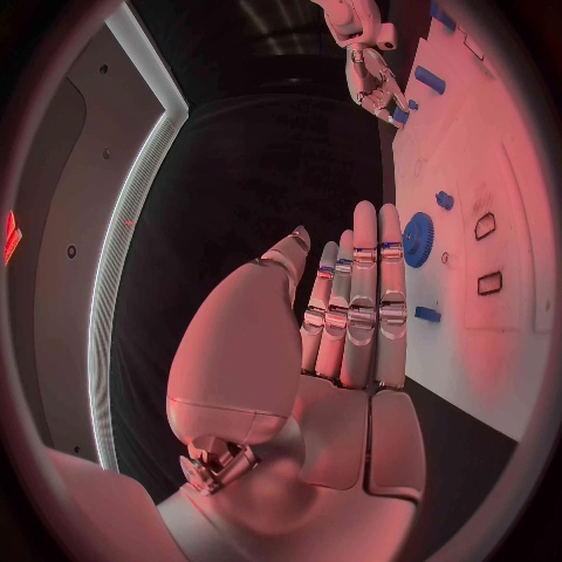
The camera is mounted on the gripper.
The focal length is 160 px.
Estimate the distance between the camera and the spot at (240,252). [millimeters] Number only. 657
Depth reading at the spot at (152,259) (millimeters)? Number only. 744
please estimate depth for the spot at (199,296)
[millimeters] Number only. 677
How much distance separates the camera from the spot at (142,316) (millimeters)? Number only. 732
Please give distance of the spot at (146,261) from the spot at (316,230). [millimeters] Number only. 972
